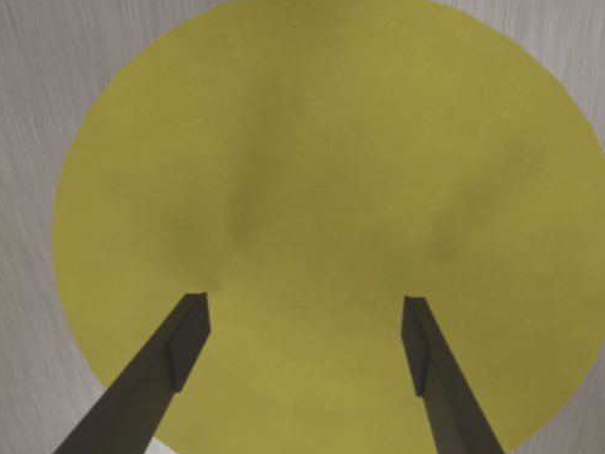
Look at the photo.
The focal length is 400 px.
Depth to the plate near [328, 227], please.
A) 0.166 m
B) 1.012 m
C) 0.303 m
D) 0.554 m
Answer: A) 0.166 m
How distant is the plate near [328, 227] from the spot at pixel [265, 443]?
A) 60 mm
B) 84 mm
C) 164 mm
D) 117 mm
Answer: D) 117 mm
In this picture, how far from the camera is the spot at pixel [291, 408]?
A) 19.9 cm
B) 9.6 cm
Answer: A) 19.9 cm
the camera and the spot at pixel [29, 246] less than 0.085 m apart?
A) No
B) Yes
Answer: A) No
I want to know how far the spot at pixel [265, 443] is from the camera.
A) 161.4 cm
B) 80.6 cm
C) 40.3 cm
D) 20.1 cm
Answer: D) 20.1 cm
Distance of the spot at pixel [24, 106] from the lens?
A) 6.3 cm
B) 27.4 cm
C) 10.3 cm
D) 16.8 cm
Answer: D) 16.8 cm
